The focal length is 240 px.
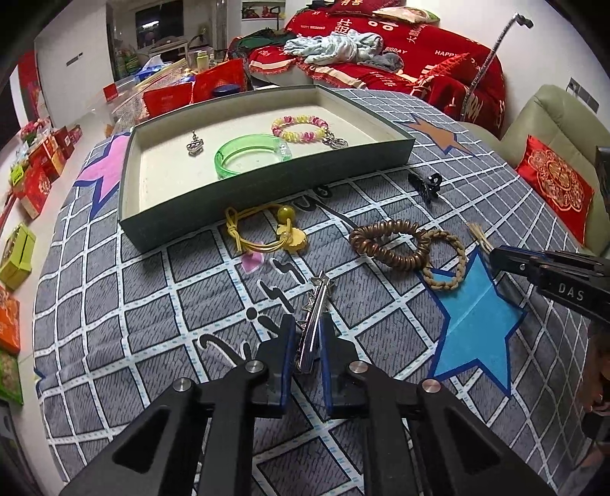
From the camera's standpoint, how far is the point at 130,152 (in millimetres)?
187

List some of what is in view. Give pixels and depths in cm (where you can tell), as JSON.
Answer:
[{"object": "green tray", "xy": [263, 198], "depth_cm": 17.9}, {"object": "red-covered sofa", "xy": [422, 54]}, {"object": "brown spiral hair tie", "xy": [388, 244]}, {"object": "silver toothed hair clip", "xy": [316, 312]}, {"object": "small silver charm", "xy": [195, 145], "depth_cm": 22.2}, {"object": "green bangle", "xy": [250, 154]}]

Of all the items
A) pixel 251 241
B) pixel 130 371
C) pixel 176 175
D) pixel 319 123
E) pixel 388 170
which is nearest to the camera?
pixel 130 371

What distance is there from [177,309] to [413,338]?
150 mm

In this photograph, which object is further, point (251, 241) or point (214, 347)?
point (251, 241)

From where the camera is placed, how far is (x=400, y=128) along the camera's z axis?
0.226 metres

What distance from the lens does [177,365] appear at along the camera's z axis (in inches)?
4.35

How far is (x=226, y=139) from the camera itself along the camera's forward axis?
0.790ft

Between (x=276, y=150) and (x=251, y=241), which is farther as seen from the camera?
(x=276, y=150)

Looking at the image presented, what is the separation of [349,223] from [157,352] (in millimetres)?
162

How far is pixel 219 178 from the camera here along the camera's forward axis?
19.4 cm

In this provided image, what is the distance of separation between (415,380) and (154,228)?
0.647 feet

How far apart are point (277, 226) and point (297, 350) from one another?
0.291 ft

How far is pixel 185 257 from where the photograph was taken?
15.0 cm

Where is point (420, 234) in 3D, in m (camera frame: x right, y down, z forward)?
(0.083, -0.020, 0.158)

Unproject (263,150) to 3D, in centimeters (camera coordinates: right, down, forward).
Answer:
(-4.6, -11.6, 22.3)

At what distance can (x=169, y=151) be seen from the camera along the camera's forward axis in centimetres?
22.7

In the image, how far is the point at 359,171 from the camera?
21.2cm
